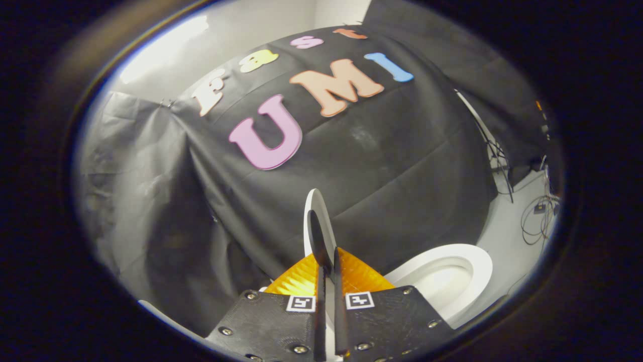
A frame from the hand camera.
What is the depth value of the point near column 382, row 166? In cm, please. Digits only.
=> 62.5
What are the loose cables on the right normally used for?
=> Carrying power or data.
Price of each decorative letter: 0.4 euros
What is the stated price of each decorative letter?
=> 0.4 euros.
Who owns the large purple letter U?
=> The photo does not show who owns the letter.
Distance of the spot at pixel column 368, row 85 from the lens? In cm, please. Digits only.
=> 59.0
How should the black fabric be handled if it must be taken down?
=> It should be lowered gently, with care taken not to dislodge the letters on it.
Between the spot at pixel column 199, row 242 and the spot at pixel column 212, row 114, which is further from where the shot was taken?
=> spot at pixel column 212, row 114
